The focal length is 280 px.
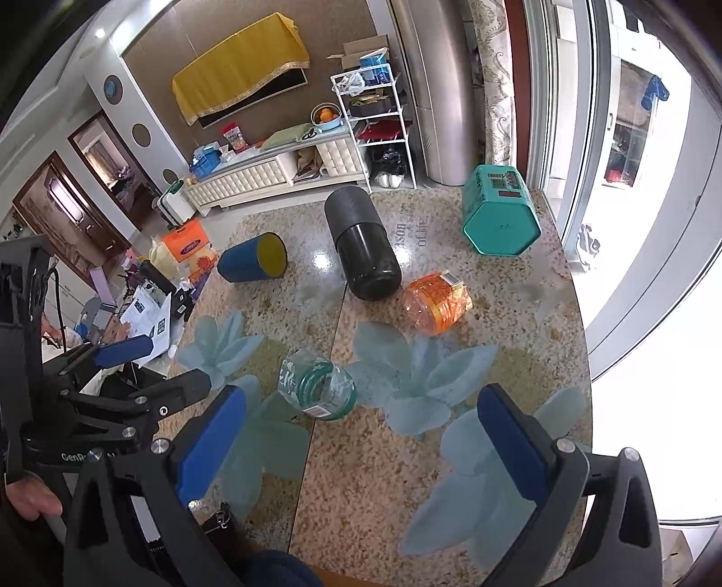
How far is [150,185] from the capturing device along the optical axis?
2.446 metres

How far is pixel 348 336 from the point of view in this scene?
358 mm

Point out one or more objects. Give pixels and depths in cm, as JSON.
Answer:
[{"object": "teal box", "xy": [501, 217], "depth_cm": 29.9}]

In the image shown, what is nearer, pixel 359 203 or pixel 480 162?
pixel 359 203

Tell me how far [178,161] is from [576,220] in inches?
128.71

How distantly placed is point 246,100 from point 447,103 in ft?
4.814

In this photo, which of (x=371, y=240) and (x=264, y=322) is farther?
(x=264, y=322)

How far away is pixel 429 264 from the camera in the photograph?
38.3 cm

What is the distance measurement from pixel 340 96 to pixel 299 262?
1303mm

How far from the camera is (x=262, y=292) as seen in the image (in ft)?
1.467

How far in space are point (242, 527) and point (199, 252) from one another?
100.1 cm

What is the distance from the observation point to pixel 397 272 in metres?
0.332

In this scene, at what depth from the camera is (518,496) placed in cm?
20.1

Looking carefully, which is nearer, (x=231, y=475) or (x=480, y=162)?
(x=231, y=475)

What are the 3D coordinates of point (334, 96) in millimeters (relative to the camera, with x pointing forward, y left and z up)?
(1489, 199, 1439)

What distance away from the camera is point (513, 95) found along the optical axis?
35.35 inches

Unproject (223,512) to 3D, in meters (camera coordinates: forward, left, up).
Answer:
(0.259, 0.189, -0.277)

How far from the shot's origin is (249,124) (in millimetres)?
1750
